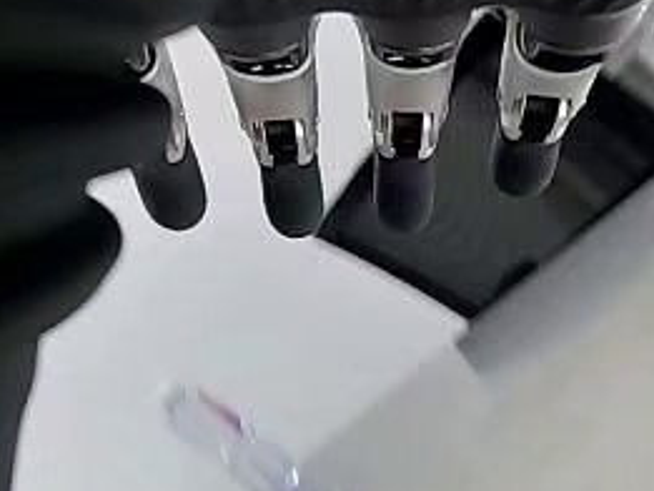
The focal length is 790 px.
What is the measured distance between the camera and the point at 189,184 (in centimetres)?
18.7

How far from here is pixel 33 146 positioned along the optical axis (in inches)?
2.21

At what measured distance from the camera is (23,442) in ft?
3.270

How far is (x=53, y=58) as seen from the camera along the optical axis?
0.186 feet

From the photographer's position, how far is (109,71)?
6.1 centimetres

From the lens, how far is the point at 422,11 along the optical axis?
0.264ft

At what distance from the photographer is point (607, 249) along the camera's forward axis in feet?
1.790

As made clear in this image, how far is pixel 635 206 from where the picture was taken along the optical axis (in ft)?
1.835

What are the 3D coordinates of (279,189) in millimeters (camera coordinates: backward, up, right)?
(-152, 11, -9)

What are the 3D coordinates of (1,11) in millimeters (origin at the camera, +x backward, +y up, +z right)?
(-53, 15, -21)

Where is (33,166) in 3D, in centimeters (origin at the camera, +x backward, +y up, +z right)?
(-5.7, 0.5, -2.0)

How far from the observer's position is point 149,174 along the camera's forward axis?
0.578ft
